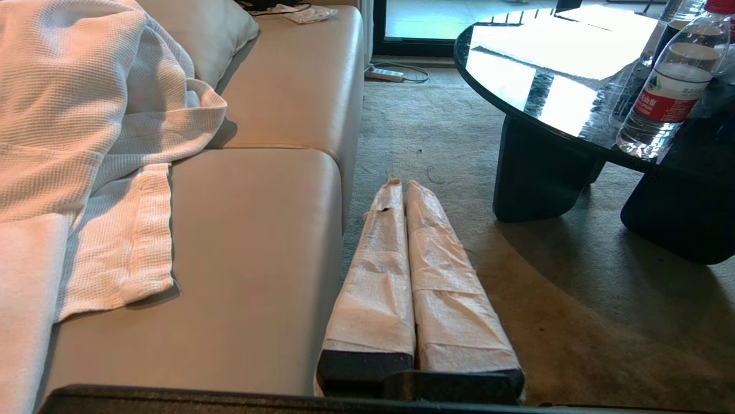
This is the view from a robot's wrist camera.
The camera sees the spot at (x=138, y=186) at a depth of 45.8cm.
Given the spot at (x=502, y=159) and the spot at (x=292, y=179), the farther one from the lens is the spot at (x=502, y=159).
From where the picture was taken, the spot at (x=697, y=110) is about 66.9cm away.
From the lens, the spot at (x=341, y=199) is about 62.6cm away.
The range from the camera to the spot at (x=729, y=177) is 51.5cm.
The real-world distance between the spot at (x=138, y=186) and the spot at (x=292, y=179) is approximately 19.0cm.
From the lens, the spot at (x=291, y=334) is about 33.4cm away.
